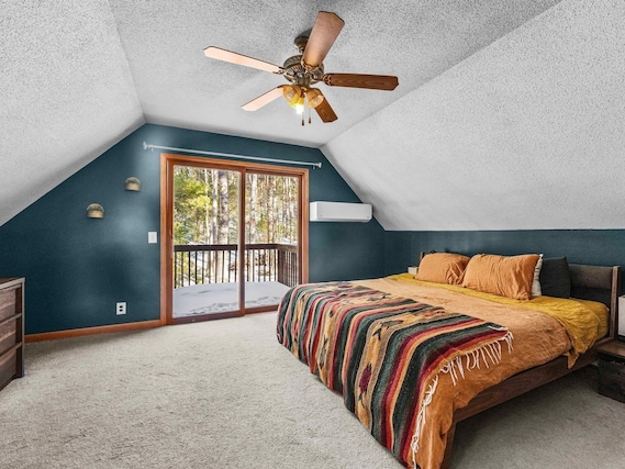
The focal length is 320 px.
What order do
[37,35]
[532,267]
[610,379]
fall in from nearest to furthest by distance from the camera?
[37,35]
[610,379]
[532,267]

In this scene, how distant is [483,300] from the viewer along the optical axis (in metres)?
2.67

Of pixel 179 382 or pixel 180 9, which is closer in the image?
pixel 180 9

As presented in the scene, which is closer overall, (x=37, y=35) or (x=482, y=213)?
(x=37, y=35)

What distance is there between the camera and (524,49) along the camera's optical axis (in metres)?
1.98

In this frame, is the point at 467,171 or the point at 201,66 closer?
the point at 201,66

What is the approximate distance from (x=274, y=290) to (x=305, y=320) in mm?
3178

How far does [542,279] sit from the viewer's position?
9.46ft

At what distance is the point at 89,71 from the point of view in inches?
85.0

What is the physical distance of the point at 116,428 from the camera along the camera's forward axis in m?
1.91

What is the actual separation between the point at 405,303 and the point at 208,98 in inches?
102

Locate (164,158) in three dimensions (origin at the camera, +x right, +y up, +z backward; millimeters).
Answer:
(-1771, 909, -3910)

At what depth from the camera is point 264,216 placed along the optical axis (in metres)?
7.02

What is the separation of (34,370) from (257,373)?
1811 mm

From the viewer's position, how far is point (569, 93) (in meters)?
2.06

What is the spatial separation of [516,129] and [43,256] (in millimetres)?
4648

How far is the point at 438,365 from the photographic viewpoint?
5.01ft

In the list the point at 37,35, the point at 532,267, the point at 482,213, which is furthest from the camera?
the point at 482,213

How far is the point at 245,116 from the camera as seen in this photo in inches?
139

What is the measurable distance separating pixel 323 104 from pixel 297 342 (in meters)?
2.00

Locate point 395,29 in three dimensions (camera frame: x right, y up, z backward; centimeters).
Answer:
(52, 128, -197)

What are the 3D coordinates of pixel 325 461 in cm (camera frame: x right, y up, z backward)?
(7, -114, -161)

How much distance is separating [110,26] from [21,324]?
233 cm
